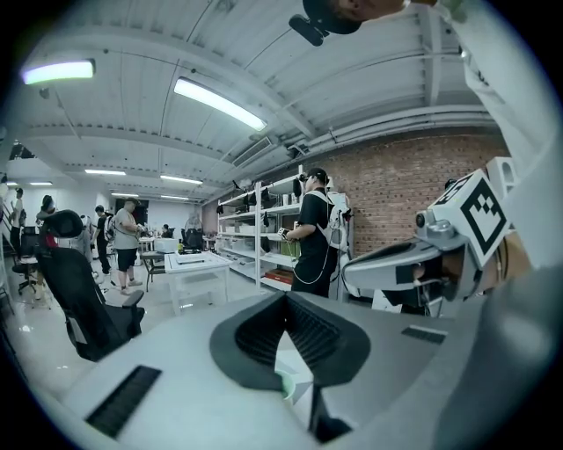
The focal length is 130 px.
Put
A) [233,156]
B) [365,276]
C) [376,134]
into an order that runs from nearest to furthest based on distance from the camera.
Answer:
[365,276] → [376,134] → [233,156]

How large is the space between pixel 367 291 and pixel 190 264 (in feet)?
7.335

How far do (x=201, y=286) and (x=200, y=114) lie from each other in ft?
7.941

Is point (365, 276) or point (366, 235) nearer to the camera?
point (365, 276)

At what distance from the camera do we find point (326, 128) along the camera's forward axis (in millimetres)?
1996

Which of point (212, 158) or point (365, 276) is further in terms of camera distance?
point (212, 158)

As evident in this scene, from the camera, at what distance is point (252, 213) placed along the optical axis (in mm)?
2521

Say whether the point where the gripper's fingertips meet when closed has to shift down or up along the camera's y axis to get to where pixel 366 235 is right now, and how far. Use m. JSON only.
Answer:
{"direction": "down", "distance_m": 0.082}

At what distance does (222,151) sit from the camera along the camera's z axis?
2.671 meters

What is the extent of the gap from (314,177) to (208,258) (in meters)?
1.326

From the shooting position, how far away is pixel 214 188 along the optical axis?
463.9 cm

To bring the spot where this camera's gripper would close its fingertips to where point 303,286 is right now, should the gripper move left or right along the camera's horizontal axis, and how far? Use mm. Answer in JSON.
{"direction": "right", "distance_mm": 155}

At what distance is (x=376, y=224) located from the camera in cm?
163.7

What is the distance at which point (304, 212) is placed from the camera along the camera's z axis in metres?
0.958

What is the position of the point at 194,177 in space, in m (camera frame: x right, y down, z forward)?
(-3.011, -1.663, 3.959)

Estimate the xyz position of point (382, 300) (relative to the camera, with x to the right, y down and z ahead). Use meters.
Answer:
(1.062, 0.790, 1.094)

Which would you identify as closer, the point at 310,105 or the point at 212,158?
the point at 310,105

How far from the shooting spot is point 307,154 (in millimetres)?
2198

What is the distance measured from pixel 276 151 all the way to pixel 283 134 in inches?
14.37

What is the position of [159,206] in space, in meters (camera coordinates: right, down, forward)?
(-4.423, -0.717, 3.764)

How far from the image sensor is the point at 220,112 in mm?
1568

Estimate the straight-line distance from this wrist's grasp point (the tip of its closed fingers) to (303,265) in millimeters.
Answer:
909

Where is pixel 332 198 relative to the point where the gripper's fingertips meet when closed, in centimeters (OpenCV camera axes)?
(58.8, -38.3, 138.7)

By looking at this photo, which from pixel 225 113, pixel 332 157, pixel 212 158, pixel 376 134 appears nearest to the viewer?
pixel 376 134

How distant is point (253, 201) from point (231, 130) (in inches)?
55.26

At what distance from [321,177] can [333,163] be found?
1.279 m

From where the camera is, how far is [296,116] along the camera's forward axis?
1.587 m
